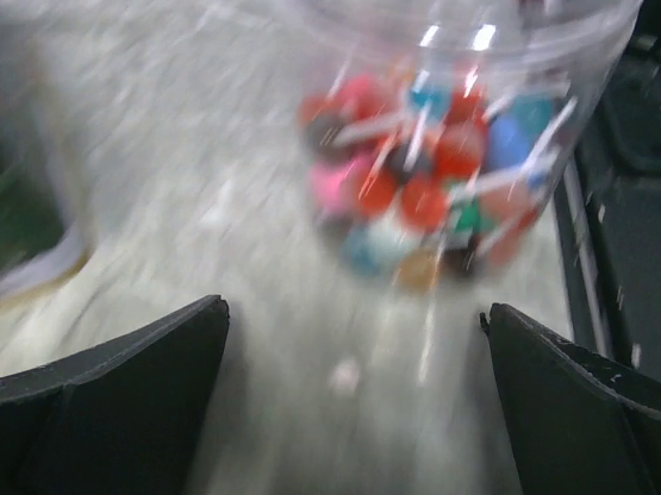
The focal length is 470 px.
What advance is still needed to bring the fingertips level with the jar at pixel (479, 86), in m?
0.024 m
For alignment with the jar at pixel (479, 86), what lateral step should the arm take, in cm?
right: 3.1 cm
